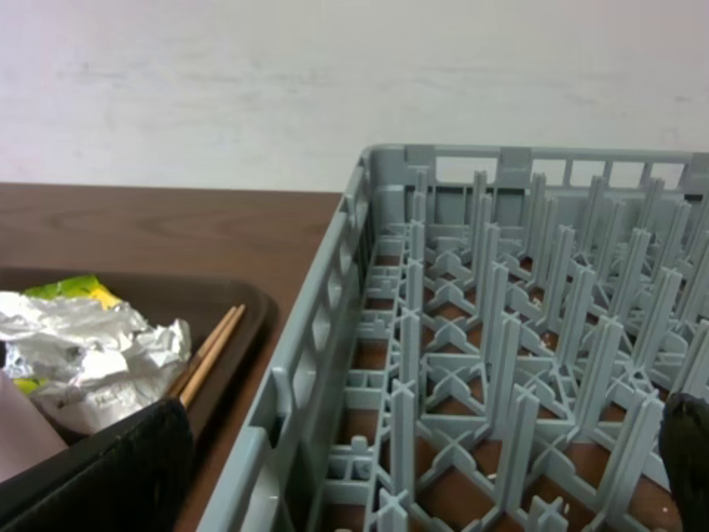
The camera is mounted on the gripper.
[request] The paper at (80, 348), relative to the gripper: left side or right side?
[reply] Left.
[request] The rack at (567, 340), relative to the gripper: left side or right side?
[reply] Right.
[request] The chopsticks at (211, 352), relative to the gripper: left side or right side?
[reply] Left.
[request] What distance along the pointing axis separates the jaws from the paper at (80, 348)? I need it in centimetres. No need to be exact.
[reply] 18cm.
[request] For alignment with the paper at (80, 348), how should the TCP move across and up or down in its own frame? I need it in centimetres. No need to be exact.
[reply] 21cm to the left / 10cm down.
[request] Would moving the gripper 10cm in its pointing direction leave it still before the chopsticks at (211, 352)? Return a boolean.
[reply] True
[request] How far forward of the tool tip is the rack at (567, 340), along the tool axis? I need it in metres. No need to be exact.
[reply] 0.20m.
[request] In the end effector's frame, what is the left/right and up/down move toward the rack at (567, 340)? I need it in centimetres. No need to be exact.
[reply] 10cm to the right / 11cm down.
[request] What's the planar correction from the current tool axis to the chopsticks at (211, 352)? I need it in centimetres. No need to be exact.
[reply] 15cm to the left / 13cm down.
